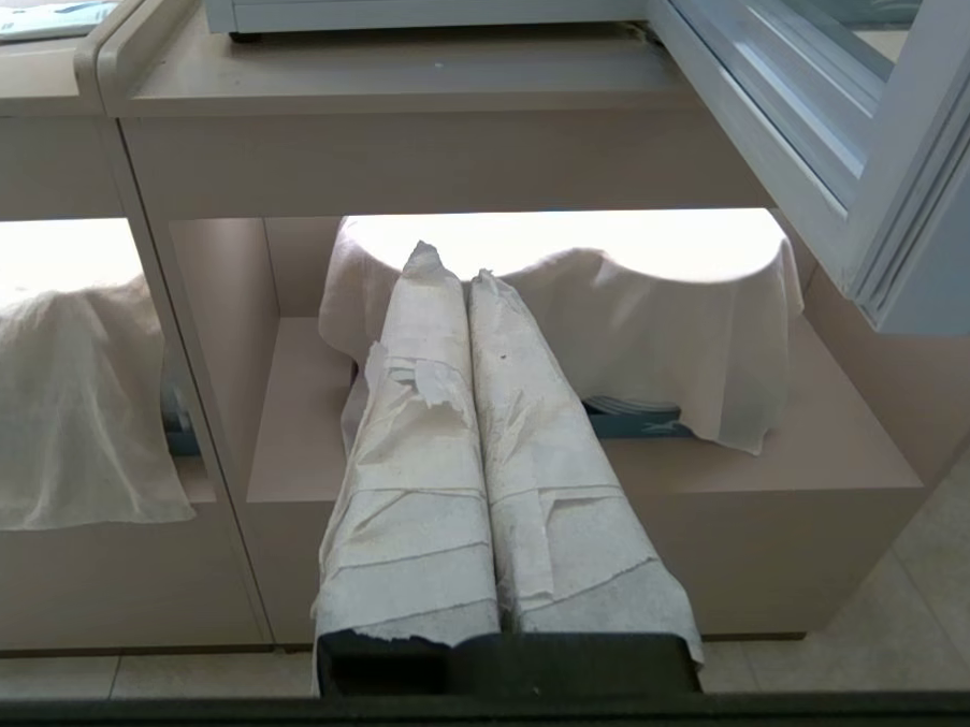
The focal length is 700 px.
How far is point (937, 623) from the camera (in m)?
1.133
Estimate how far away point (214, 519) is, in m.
0.863
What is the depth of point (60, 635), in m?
1.052
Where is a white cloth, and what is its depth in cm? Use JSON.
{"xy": [661, 290], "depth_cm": 75.4}
